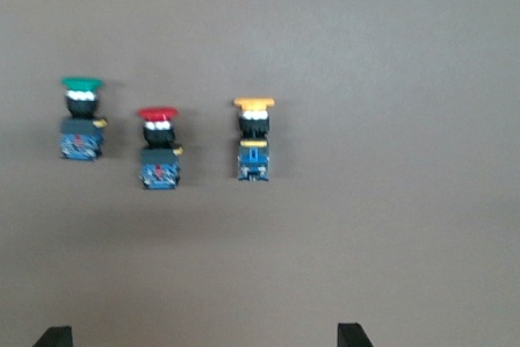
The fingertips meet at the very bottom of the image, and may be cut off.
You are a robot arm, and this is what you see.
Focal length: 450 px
If the gripper were to line up with the red-capped, would it shift left or right?
Left

What up/down adjustment of the end effector, in its own frame, centers it on the red-capped in inches?
3.2 in up

In the approach direction, what's the distance between the fingertips and the red-capped in inches?
10.8 in

